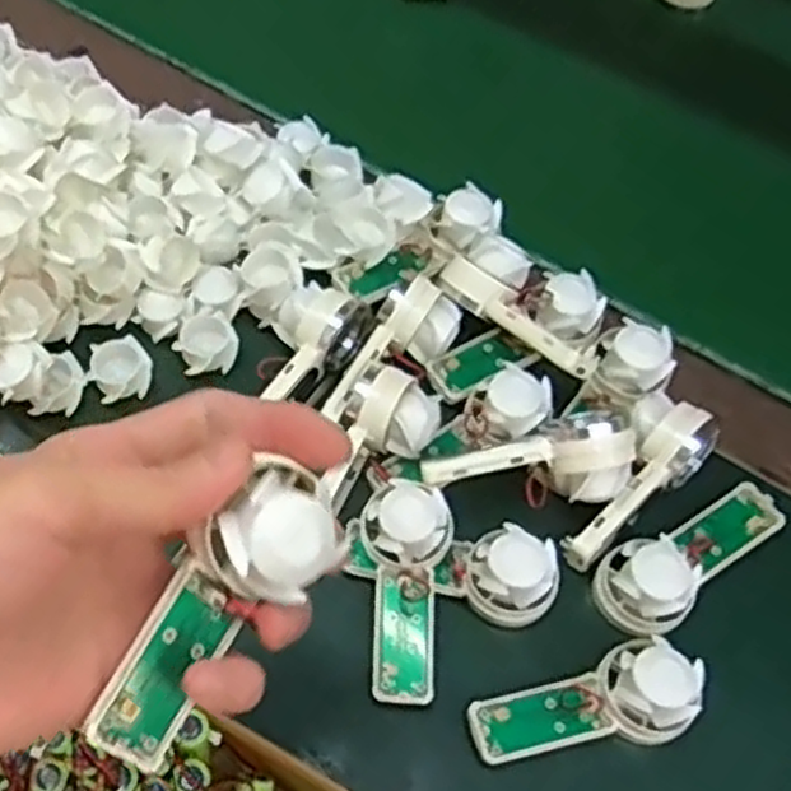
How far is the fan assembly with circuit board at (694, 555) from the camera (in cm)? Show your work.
Edges: (608, 622), (754, 485)
Physical size: about 8.7 cm
Apparent size = sqrt((754 - 608)^2 + (622 - 485)^2) = 200 px
Focal length: about 960 px
Distance from the camera = focal length * physical size / apparent size = 960 * 8.7 / 200 = 41.8 cm
